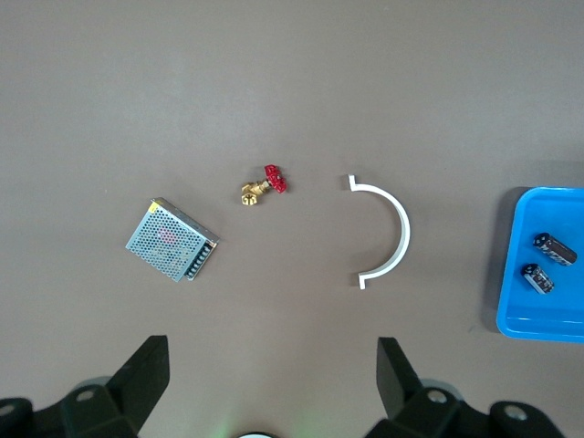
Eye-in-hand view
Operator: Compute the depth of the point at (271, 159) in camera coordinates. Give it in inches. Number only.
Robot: 23.8
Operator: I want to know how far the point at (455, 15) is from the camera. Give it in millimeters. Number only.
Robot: 547
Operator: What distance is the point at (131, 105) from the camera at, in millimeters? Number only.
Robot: 599
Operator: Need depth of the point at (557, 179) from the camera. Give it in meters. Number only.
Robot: 0.585
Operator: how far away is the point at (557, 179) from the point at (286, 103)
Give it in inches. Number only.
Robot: 18.5
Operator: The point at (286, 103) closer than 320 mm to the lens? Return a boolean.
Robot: False
